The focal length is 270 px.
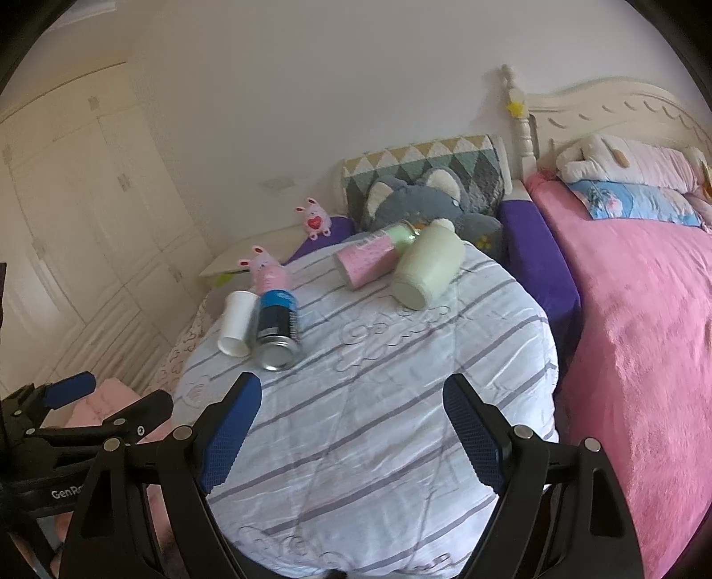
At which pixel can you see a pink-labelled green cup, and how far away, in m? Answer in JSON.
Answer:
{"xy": [374, 261], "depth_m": 0.401}

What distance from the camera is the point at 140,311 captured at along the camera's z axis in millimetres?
1493

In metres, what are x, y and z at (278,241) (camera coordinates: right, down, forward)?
(-0.416, -0.370, 1.511)

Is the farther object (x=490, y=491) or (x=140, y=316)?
(x=140, y=316)

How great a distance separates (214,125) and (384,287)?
1625 millimetres

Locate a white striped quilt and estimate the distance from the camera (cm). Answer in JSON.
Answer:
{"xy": [378, 446], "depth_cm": 22.3}

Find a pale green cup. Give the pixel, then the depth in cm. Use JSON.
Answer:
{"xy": [427, 270], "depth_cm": 32.3}

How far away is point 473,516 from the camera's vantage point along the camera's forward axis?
0.15m

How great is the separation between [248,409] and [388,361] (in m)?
0.22

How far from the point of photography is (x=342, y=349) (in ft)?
1.11

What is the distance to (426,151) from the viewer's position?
0.94 m

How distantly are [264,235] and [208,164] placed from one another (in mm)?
651

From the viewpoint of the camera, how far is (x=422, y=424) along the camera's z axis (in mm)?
227

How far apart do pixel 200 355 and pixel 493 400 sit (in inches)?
17.96

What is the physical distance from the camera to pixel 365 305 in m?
0.39

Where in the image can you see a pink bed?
(645,312)

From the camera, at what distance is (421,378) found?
266 millimetres

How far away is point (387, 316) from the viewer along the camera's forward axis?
14.13 inches

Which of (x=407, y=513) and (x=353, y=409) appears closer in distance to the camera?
(x=407, y=513)

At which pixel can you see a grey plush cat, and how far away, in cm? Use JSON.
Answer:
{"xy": [427, 201], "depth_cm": 86.9}

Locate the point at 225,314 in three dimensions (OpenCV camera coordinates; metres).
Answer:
(-0.195, 0.014, 0.396)

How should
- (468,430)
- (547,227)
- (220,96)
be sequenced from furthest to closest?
(220,96)
(547,227)
(468,430)

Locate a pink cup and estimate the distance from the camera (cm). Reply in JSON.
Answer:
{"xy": [272, 276], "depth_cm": 44.6}
